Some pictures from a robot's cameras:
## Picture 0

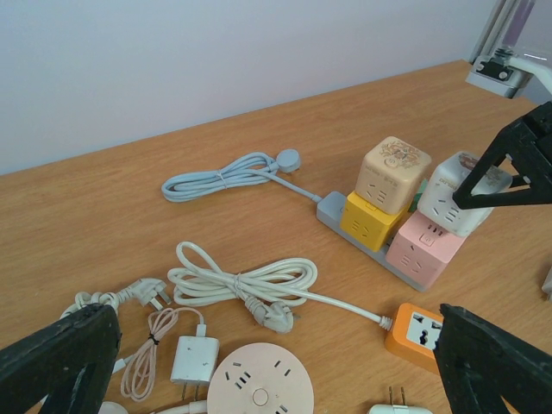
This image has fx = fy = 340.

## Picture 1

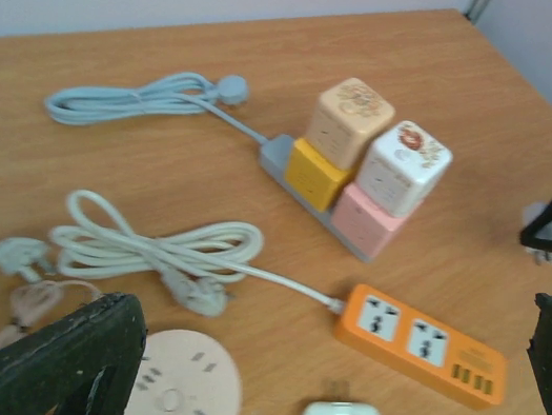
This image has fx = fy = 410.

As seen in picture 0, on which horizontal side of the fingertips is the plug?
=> right
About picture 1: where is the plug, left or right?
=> left
